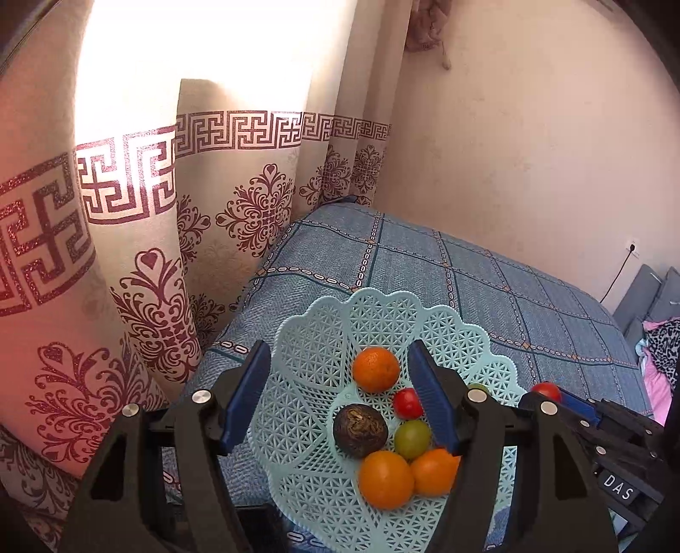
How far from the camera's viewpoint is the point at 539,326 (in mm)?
320

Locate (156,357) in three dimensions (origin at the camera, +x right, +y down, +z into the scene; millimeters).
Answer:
(-147, 63, 169)

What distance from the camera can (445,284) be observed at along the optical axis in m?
0.350

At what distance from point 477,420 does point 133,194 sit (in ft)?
0.585

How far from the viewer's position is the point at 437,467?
13.2cm

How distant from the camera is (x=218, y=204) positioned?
0.993ft

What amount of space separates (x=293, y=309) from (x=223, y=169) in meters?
0.189

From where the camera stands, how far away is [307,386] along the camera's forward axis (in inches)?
7.32

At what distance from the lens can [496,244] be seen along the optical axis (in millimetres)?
1044

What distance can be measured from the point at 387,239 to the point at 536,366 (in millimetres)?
307

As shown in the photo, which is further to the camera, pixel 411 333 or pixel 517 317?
pixel 517 317

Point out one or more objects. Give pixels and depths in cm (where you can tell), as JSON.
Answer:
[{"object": "plain wall", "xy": [510, 149], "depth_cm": 81.6}, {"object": "small red fruit", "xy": [407, 403], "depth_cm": 18.0}, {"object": "dark wrinkled fruit", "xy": [360, 431], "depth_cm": 15.4}, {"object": "pale blue lattice basket", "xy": [298, 340], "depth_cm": 18.9}, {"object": "patterned curtain", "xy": [149, 255], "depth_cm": 12.7}, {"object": "larger red fruit", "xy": [546, 390]}]

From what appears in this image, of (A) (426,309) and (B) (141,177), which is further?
(A) (426,309)

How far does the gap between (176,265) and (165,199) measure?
0.047 meters

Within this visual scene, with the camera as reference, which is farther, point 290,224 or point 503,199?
point 503,199

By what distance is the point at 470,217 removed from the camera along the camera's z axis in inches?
40.46

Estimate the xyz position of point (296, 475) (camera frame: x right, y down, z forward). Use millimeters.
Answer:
(-24, 117, 122)

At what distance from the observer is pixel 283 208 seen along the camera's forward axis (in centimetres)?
37.0
